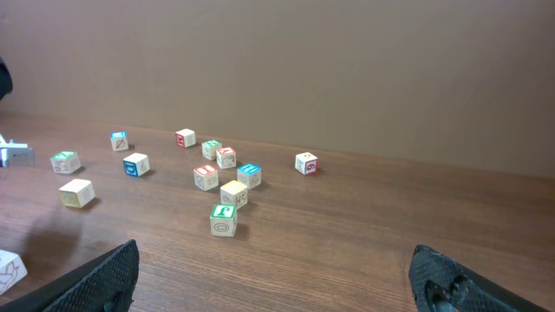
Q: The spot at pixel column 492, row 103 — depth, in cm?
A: I'd say 51.2 centimetres.
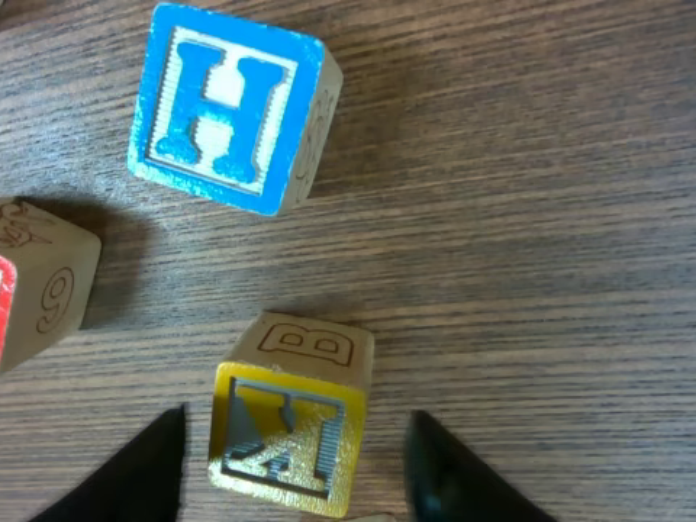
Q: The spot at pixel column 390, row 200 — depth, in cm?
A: I'd say 11.2 centimetres.
